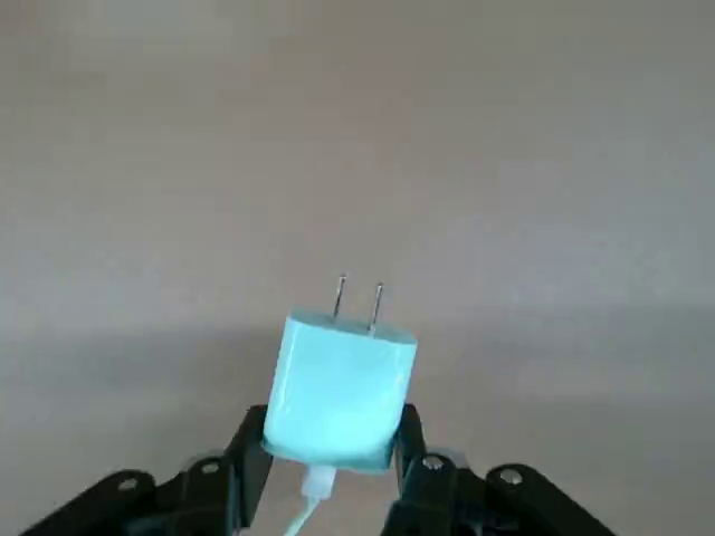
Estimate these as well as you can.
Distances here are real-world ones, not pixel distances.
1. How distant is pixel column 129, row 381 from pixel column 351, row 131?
My estimate is 191 mm.
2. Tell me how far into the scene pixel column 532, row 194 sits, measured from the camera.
Pixel column 532, row 194 sits about 245 mm away.
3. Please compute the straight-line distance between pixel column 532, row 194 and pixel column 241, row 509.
I get 213 mm.
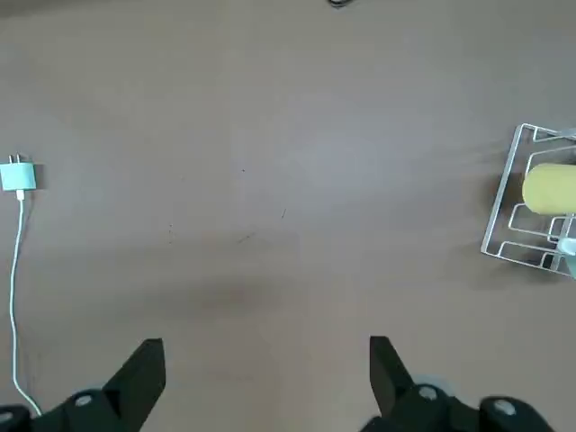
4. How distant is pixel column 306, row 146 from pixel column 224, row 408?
My estimate is 481 mm.
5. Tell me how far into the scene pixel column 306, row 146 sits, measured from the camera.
Pixel column 306, row 146 sits about 586 mm away.
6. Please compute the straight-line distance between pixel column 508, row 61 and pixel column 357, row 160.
I get 302 mm.
